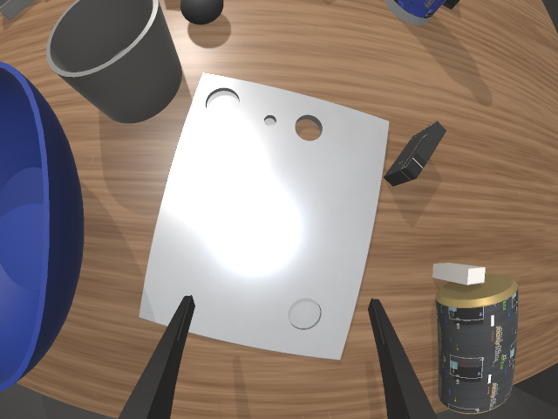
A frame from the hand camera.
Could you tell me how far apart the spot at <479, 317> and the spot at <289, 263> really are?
approximately 15.0 centimeters
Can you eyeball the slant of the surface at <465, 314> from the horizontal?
approximately 58 deg
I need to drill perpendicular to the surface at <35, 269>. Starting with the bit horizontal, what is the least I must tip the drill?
approximately 90 deg
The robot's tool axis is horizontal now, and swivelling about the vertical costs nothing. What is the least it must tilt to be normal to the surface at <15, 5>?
approximately 0 deg
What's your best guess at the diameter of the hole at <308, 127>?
approximately 2.2 centimeters
